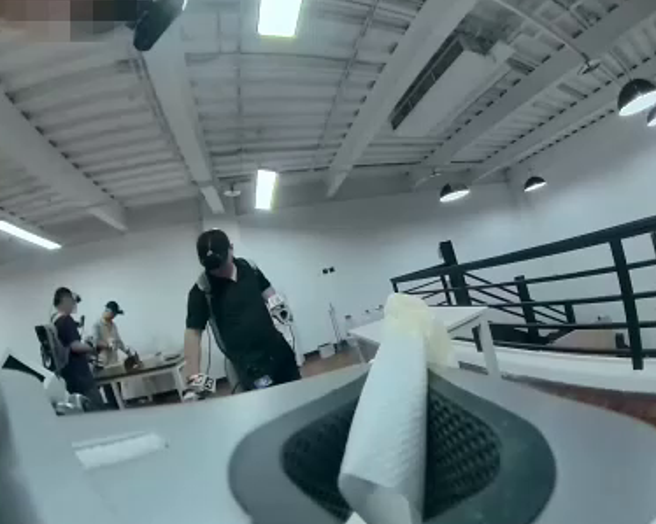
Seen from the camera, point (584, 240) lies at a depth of 0.9 m.
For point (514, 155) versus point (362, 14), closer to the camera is point (362, 14).
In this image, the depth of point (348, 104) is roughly 2.5 m.
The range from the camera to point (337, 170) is 3.7 m.
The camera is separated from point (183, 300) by 3.8 m.
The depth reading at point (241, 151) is 3.0 m.
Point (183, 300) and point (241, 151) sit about 2.2 m from each other.
